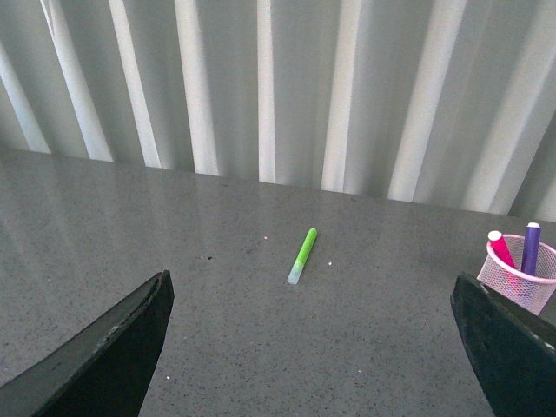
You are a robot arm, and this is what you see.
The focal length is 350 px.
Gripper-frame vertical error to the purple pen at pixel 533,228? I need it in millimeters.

down by 157

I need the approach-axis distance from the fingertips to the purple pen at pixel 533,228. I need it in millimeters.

278

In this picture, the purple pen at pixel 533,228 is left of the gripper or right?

right

